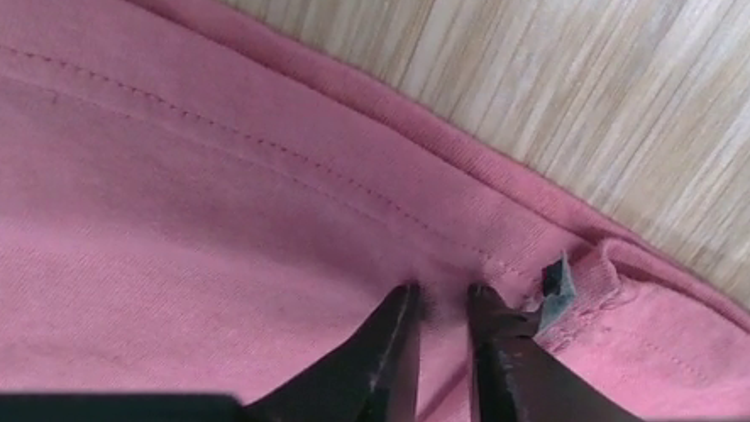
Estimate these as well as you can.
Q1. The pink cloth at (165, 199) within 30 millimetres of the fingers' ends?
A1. No.

